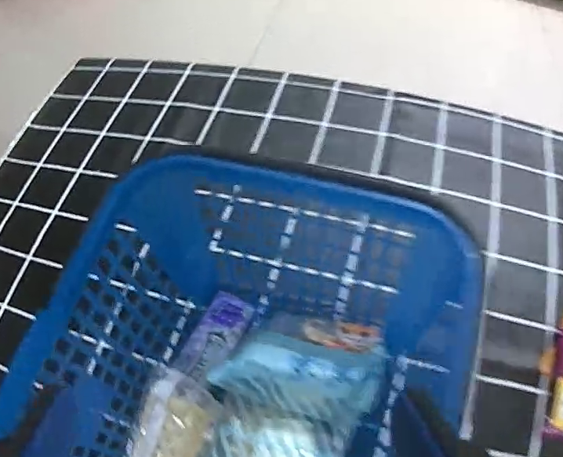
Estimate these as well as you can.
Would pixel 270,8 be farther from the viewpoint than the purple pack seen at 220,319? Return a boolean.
true
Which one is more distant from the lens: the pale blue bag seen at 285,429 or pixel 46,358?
pale blue bag seen at 285,429
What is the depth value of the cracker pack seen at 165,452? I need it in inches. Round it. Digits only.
9
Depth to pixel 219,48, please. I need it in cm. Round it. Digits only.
117
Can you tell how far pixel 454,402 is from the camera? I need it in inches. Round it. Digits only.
6
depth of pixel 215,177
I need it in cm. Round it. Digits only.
22
